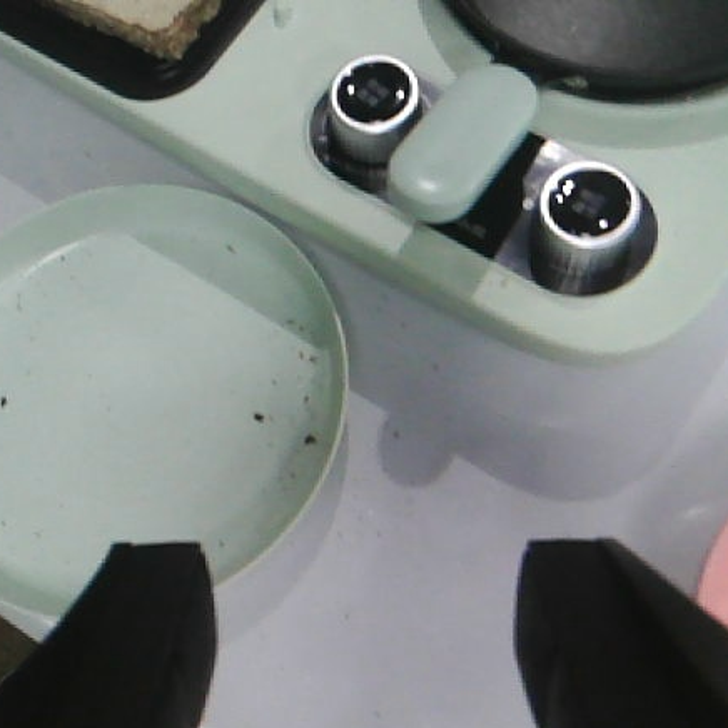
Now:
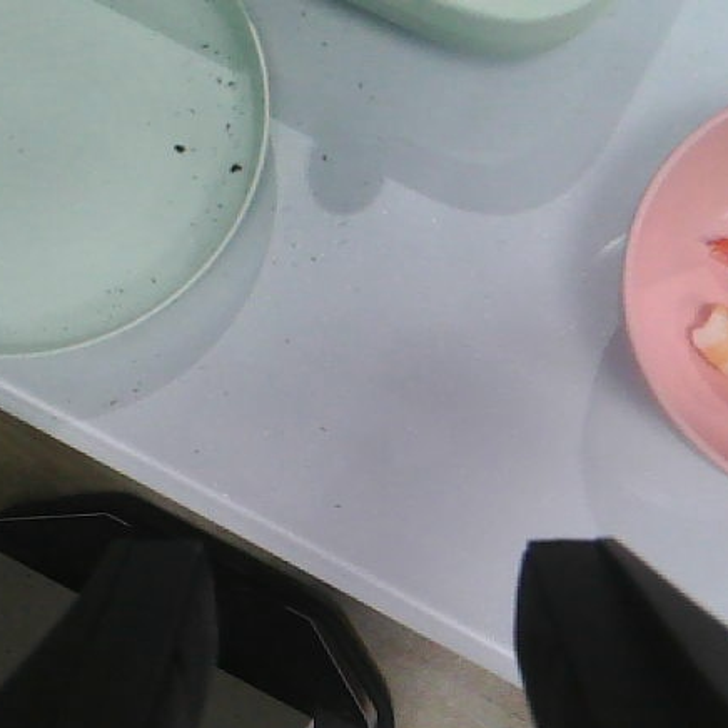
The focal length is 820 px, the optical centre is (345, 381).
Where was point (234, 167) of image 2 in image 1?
[309, 439]
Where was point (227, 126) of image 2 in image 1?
[306, 398]
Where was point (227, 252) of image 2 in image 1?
[295, 521]
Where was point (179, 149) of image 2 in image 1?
[258, 417]
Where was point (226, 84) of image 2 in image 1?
[307, 358]
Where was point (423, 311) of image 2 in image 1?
[486, 597]
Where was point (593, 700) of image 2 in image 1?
on the gripper
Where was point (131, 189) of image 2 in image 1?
[208, 452]
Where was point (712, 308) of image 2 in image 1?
out of view
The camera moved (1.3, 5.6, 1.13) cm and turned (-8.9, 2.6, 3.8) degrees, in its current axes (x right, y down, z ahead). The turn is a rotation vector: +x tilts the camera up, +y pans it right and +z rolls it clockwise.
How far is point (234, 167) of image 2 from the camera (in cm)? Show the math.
In image 1: (309, 439)
Lens distortion: small
Corrected for the turn = (309, 439) rotated by (8.9, -2.6, -3.8) degrees = (271, 315)
Shift in y = 315 - 167 = 148 px
Pixels from centre = 315 - 381 = -66 px
Depth = (focal length · move down - pixels from centre · move ahead) / shift = (820 · 5.6 - (-66) · 1.13) / 148 = (4592 - (-74.58)) / 148 = 4666.58 / 148 = 31.5 cm
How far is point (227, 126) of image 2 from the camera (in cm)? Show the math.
In image 1: (306, 398)
Lens distortion: small
Corrected for the turn = (306, 398) rotated by (8.9, -2.6, -3.8) degrees = (265, 274)
Shift in y = 274 - 126 = 148 px
Pixels from centre = 274 - 381 = -107 px
Depth = (focal length · move down - pixels from centre · move ahead) / shift = (820 · 5.6 - (-107) · 1.13) / 148 = (4592 - (-120.91)) / 148 = 4712.91 / 148 = 31.8 cm
